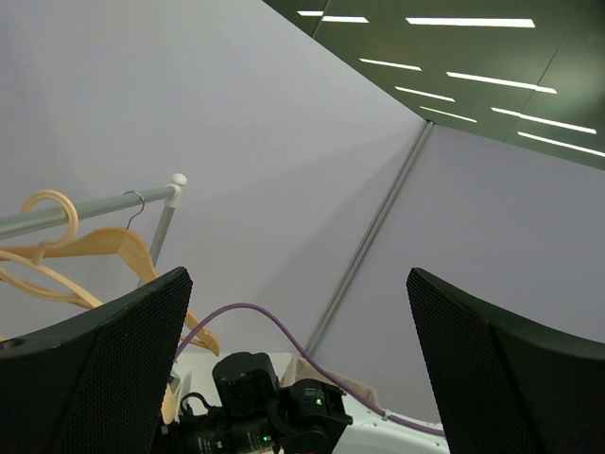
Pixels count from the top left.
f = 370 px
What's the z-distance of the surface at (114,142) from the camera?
It's about 74.8 cm away.

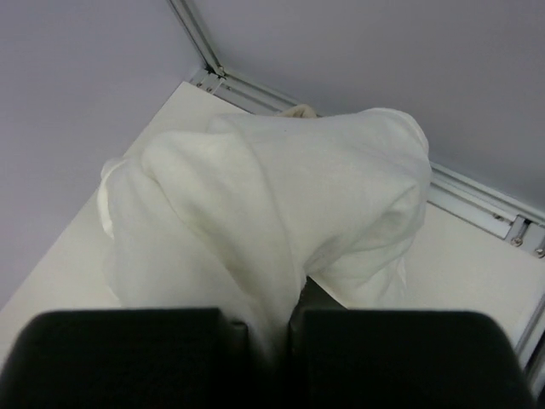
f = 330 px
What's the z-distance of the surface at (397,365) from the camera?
It's about 3.0 cm away.

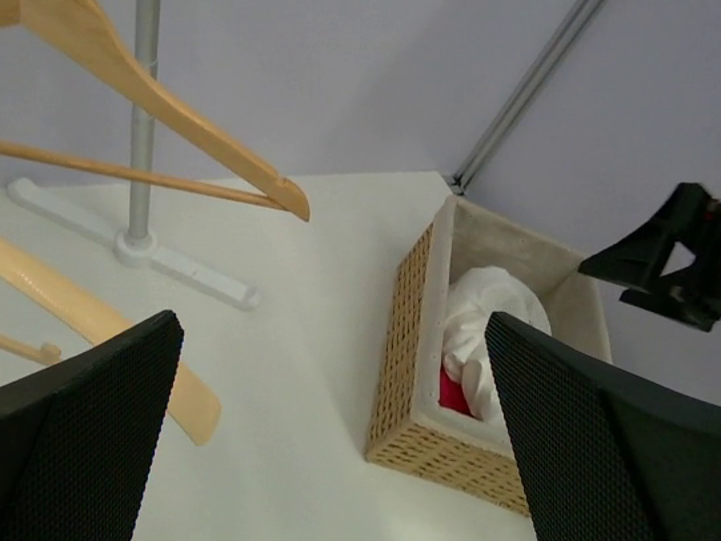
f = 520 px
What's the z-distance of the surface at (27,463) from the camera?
It's about 7.6 cm away.

